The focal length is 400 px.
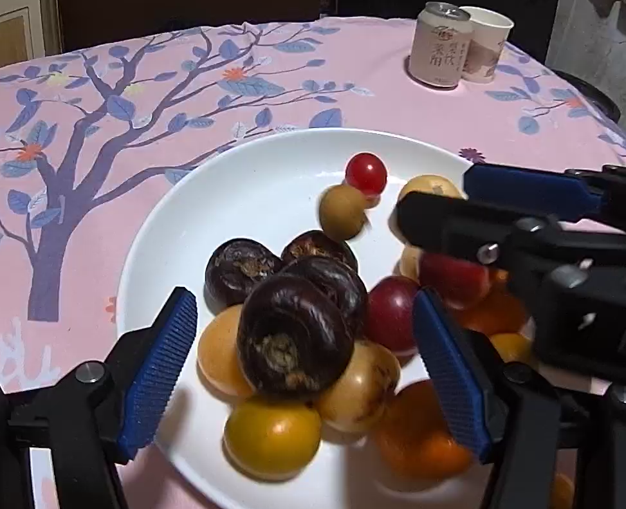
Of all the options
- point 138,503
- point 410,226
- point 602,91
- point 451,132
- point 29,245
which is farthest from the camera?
point 602,91

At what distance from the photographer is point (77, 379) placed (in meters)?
0.074

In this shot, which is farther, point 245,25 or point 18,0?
point 18,0

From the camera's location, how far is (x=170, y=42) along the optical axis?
1.400 ft

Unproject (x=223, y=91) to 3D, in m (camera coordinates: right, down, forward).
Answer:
(-0.090, -0.161, 0.363)

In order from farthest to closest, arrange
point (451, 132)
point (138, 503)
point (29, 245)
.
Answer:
point (451, 132) → point (29, 245) → point (138, 503)

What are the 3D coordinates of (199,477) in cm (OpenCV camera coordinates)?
(-4.1, 8.6, 12.9)

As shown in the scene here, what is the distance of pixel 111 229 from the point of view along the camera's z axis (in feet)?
0.793

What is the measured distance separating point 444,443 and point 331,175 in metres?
0.195

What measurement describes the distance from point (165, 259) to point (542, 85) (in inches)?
20.33

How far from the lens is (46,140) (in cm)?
29.1

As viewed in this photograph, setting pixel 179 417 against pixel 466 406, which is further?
pixel 179 417

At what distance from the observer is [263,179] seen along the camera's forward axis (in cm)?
25.8

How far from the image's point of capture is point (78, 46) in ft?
3.021

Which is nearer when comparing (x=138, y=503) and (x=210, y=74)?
(x=138, y=503)

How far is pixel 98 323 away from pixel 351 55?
1.332ft

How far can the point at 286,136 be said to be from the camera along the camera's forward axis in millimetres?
264

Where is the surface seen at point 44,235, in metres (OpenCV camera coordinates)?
(-0.187, -0.006, 0.231)

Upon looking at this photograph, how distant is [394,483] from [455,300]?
8.9cm

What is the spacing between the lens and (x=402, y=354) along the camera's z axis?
0.589 feet

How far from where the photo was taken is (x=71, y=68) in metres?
0.377

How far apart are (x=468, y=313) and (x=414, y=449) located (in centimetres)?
8.0

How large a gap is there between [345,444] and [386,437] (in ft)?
0.100
